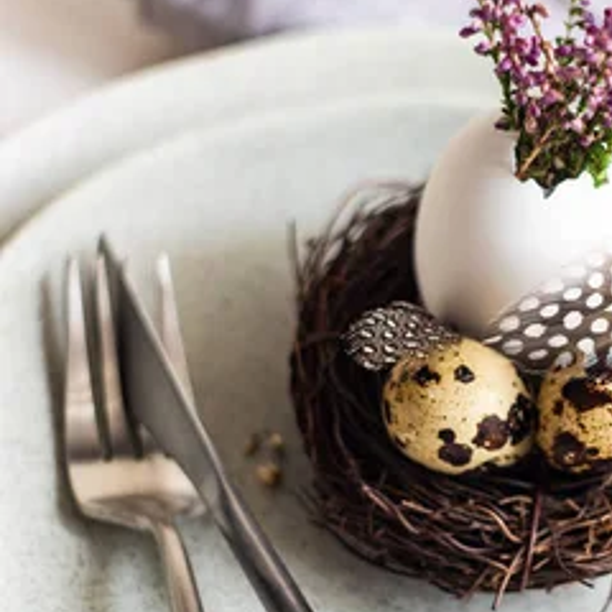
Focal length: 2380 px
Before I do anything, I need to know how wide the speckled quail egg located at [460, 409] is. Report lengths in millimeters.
25 millimeters
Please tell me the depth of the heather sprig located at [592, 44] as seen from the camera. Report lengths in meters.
0.414 meters
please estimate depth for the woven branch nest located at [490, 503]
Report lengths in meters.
0.443 meters
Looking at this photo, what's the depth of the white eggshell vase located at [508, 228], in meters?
0.440 meters
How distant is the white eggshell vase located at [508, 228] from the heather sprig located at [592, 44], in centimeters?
4.2 centimeters
